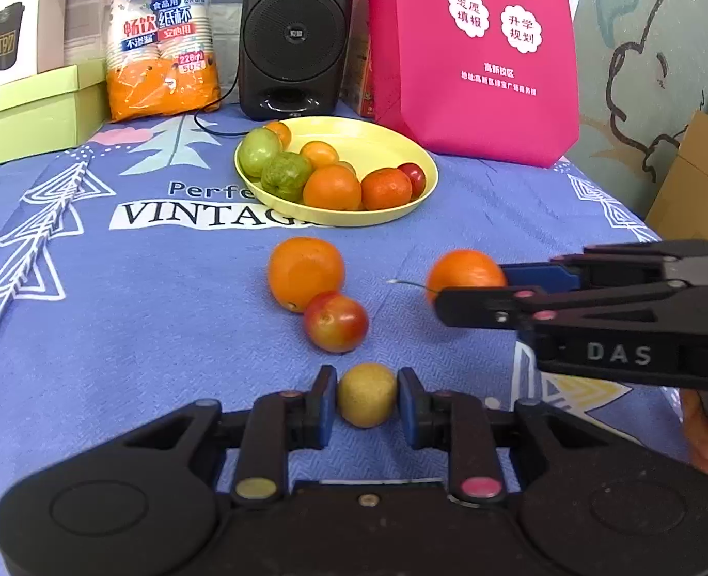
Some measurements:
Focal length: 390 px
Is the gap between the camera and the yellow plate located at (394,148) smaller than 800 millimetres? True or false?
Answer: true
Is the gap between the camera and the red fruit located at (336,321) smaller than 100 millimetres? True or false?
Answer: false
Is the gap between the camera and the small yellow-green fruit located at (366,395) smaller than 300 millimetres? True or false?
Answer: true
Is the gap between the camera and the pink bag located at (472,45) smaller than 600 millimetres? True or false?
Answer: true
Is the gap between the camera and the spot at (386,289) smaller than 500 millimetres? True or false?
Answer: true
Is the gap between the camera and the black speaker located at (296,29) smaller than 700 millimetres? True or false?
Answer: true
